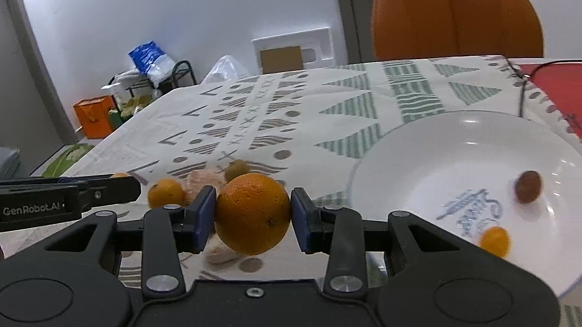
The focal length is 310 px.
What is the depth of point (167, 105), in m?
0.59
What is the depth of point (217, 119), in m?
0.47
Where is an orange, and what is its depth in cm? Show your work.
Location: (251, 205)
Edges: (252, 173), (252, 255)
Size in pixels = 255 − 173 = 82 px
Actual size ≈ 3.4 cm
Depth = focal length × actual size / size in pixels = 310 × 3.4 / 82 = 12.9 cm
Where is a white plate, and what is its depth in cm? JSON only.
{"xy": [436, 162], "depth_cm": 24.5}
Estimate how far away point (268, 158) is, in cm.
34.1
